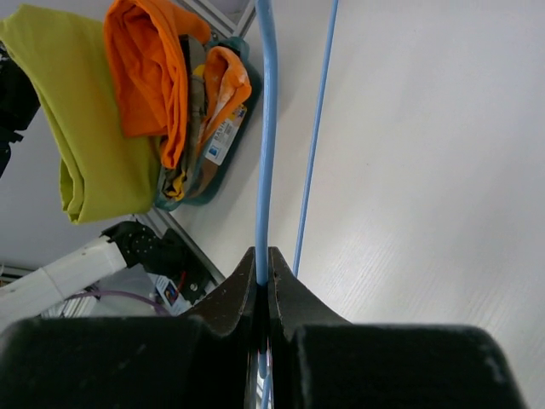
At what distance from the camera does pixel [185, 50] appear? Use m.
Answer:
0.504 m
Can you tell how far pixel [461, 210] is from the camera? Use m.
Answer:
0.359 m
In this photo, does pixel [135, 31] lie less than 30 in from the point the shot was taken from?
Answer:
Yes
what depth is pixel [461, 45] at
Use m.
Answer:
0.419 m
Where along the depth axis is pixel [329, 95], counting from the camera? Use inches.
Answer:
21.5 in
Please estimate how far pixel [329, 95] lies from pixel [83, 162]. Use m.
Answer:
0.389 m
